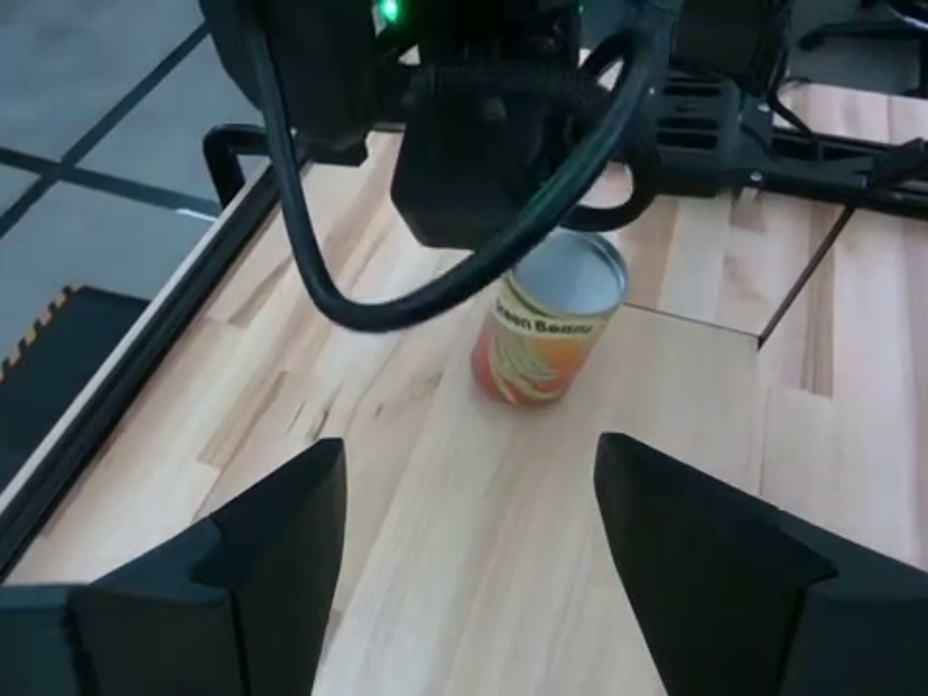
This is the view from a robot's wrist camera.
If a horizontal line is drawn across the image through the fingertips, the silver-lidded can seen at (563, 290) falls above it.
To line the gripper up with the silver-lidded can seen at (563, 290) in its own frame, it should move 7.1 cm right and 2.8 cm down.
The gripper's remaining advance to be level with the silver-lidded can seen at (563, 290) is 23.6 cm.
